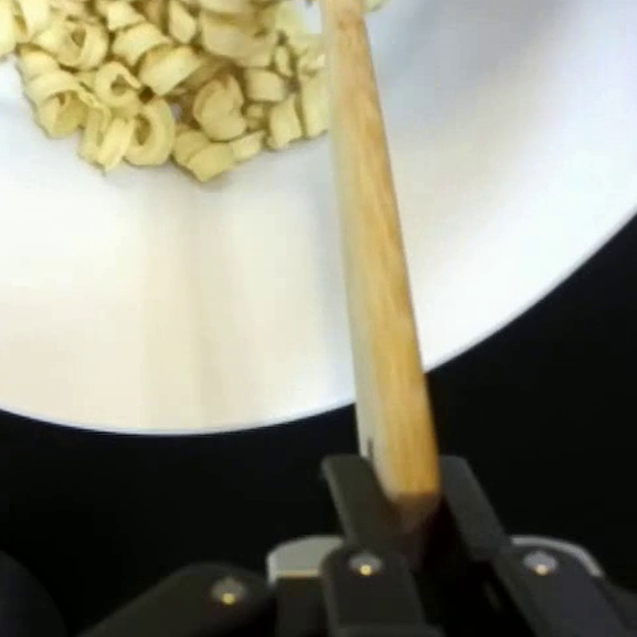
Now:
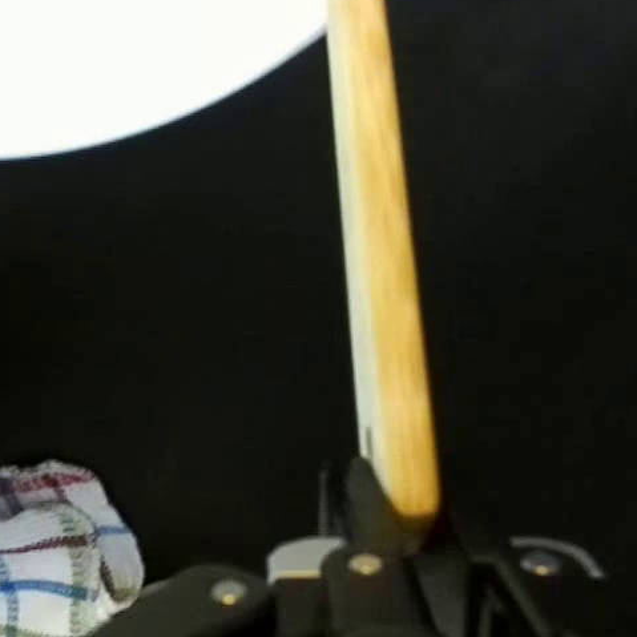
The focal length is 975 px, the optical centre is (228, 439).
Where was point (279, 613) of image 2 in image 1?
on the gripper
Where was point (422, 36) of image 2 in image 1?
hidden
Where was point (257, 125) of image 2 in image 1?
hidden
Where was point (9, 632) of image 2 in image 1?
out of view
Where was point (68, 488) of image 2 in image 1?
out of view
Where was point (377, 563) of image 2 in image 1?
on the gripper
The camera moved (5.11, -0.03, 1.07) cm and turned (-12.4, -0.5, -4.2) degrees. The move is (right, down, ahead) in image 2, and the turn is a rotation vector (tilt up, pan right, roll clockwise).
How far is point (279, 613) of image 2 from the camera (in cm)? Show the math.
Same point in image 1: it moves with the camera, so can't triangulate
Depth ≈ 12.5 cm
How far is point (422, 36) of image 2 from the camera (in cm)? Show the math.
Same point in image 1: hidden, so can't triangulate
Depth ≈ 35.6 cm
